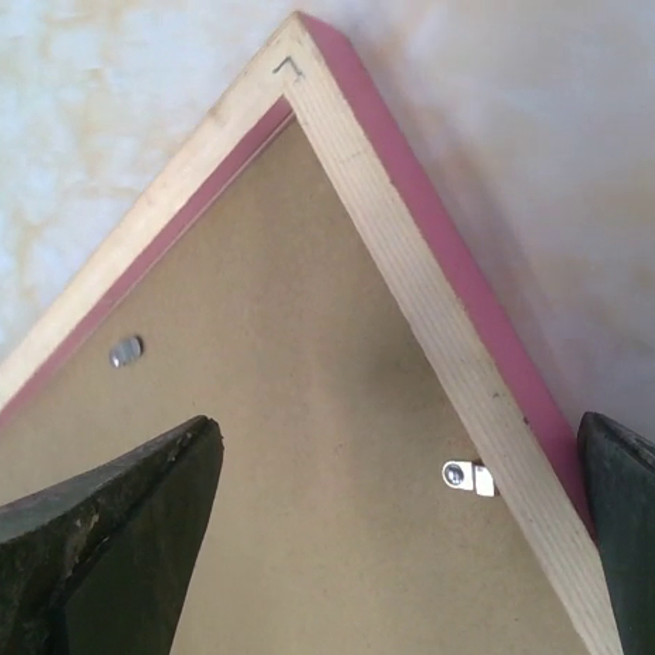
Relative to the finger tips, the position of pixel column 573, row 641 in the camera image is lower.
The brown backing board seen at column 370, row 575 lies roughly 64 millimetres from the fingertips.
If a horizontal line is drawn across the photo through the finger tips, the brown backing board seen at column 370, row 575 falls below it.
